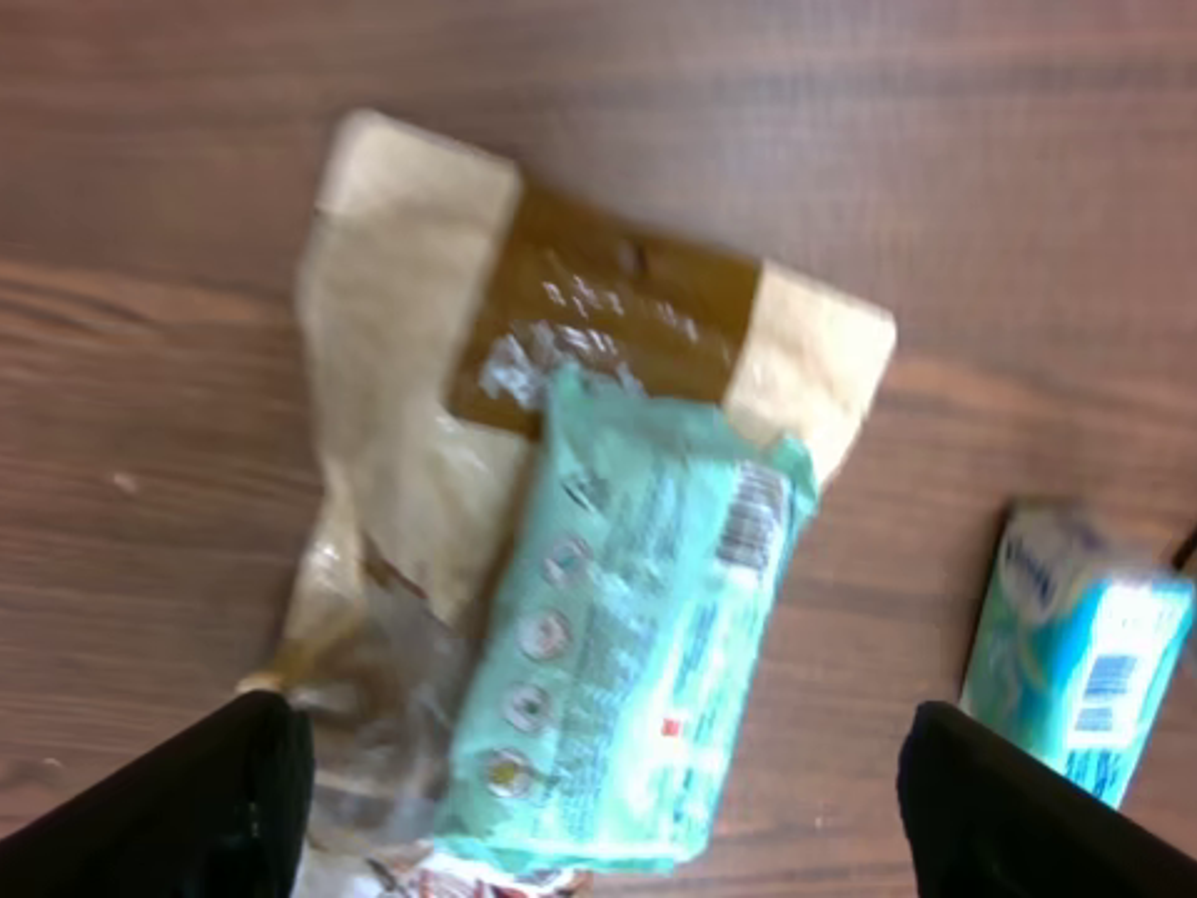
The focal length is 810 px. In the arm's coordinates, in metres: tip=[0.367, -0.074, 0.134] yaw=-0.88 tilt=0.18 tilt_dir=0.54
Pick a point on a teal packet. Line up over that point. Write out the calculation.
Teal packet: pixel (669, 510)
Going straight down, the gripper lands at: (580, 485)
Offset right in the image ~ 0.021 m
Offset up in the image ~ -0.007 m
Image right, in the arm's axes = (cos(yaw), sin(yaw)) = (cos(-0.88), sin(-0.88)) = (0.637, -0.771)
Image up, in the arm's axes = (-sin(yaw), cos(yaw)) = (0.771, 0.637)
Move = offset right * image right + offset up * image up = 0.021 * (0.637, -0.771) + (-0.007) * (0.771, 0.637) = (0.008, -0.021) m
Goal = tip + move = (0.367, -0.074) + (0.008, -0.021) = (0.375, -0.095) m
Distance to move = sqrt(0.008**2 + (-0.021)**2) = 0.022 m
Lined up before the move (within 0.02 m)? 0.022 >= 0.02, so no
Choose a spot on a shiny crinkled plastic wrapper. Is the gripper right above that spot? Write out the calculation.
Shiny crinkled plastic wrapper: pixel (480, 283)
Going straight down, the gripper lands at: (580, 485)
Offset right in the image ~ -0.024 m
Offset up in the image ~ 0.045 m
Image right, in the arm's axes = (cos(yaw), sin(yaw)) = (cos(-0.88), sin(-0.88)) = (0.637, -0.771)
Image up, in the arm's axes = (-sin(yaw), cos(yaw)) = (0.771, 0.637)
Move = offset right * image right + offset up * image up = -0.024 * (0.637, -0.771) + 0.045 * (0.771, 0.637) = (0.019, 0.047) m
Goal = tip + move = (0.367, -0.074) + (0.019, 0.047) = (0.386, -0.027) m
Distance to move = sqrt(0.019**2 + 0.047**2) = 0.051 m
Lined up (within 0.02 m)? 0.051 >= 0.02, so no
